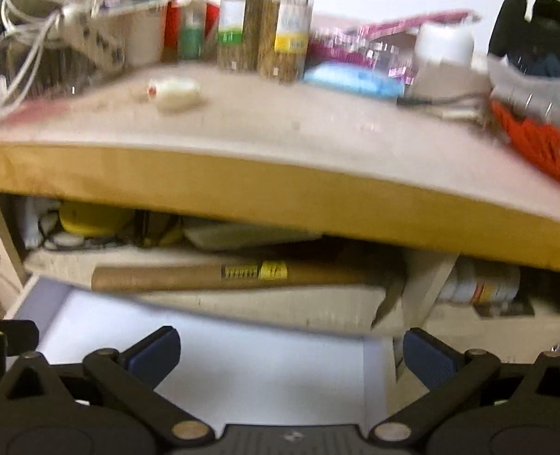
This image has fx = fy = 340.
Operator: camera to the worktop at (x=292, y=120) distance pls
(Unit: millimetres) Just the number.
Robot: 257
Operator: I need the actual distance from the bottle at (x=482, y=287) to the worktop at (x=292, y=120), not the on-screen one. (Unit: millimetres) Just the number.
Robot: 255
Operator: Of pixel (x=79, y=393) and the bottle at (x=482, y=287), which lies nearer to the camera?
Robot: pixel (x=79, y=393)
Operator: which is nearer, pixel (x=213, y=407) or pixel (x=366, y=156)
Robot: pixel (x=366, y=156)
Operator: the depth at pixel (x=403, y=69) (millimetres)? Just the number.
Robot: 399
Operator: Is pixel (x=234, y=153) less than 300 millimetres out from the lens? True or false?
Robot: True.
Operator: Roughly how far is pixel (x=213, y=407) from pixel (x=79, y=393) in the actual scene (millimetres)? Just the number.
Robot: 280
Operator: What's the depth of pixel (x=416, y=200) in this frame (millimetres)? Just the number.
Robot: 213
